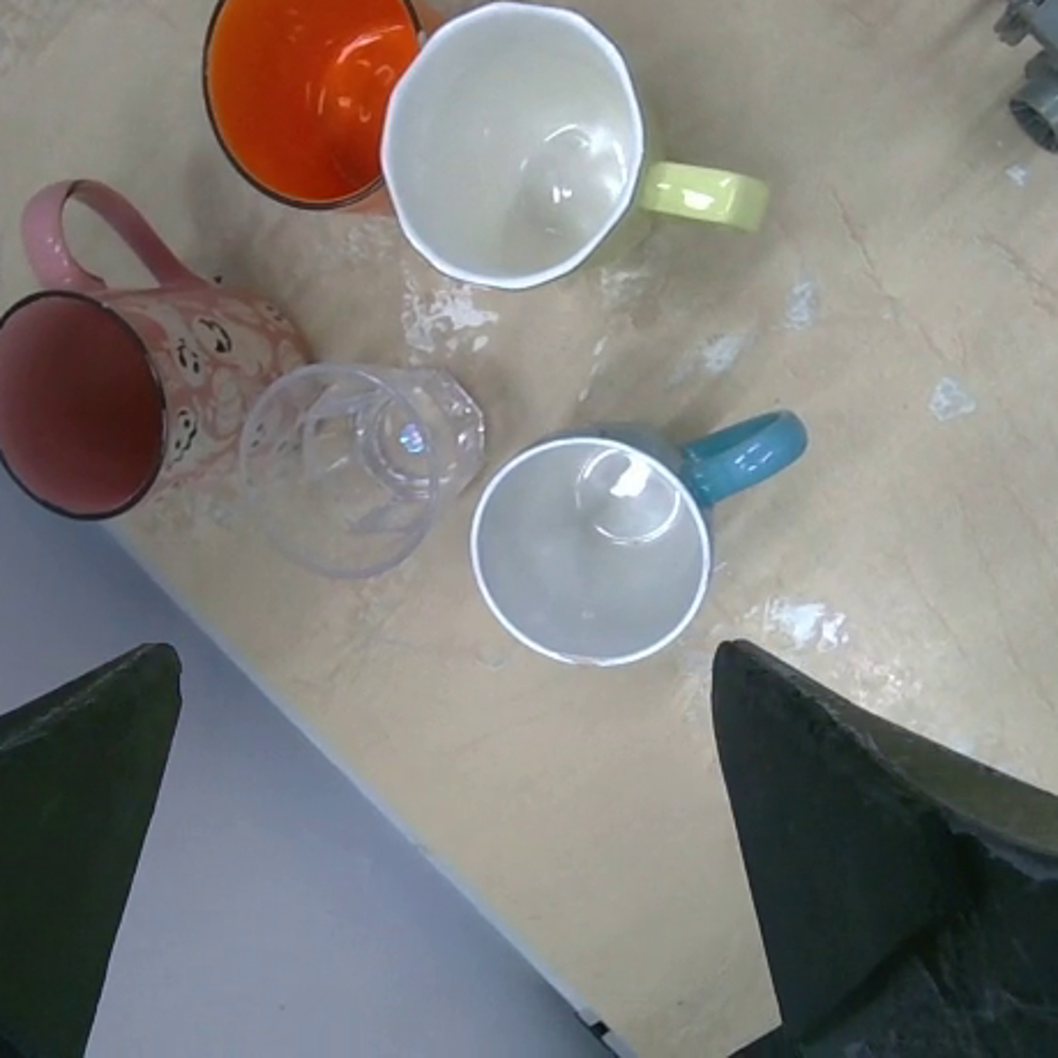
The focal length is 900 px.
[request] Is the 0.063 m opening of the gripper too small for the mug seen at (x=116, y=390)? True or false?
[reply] True.
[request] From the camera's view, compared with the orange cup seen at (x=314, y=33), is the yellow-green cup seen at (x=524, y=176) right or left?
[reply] Right.
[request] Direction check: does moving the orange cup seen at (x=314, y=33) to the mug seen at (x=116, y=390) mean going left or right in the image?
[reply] Left.
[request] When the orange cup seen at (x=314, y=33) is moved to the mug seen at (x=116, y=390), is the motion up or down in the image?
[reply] Down.
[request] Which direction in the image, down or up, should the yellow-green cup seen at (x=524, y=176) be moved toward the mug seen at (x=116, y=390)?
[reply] Down.
